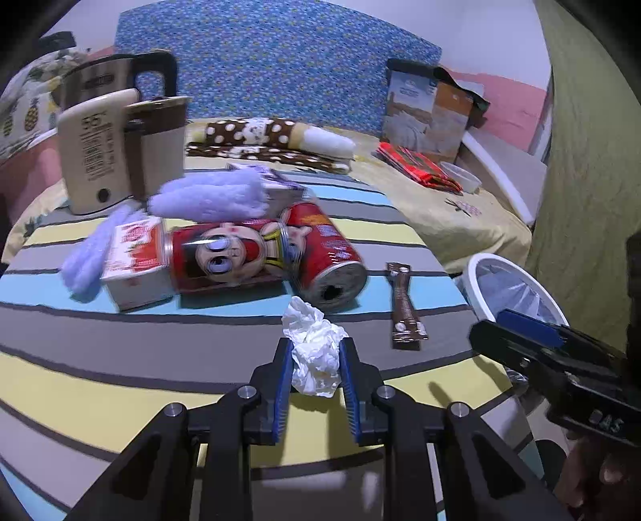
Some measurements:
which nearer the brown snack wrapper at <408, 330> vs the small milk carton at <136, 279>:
small milk carton
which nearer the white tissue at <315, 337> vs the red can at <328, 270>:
white tissue
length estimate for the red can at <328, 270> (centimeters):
9.2
